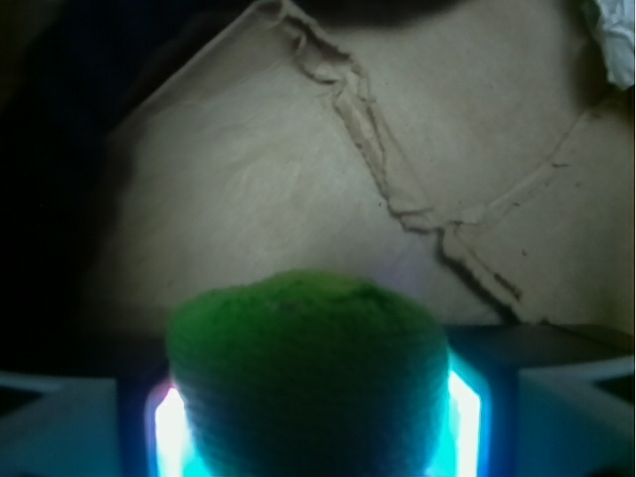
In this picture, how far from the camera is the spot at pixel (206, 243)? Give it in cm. 7.8cm
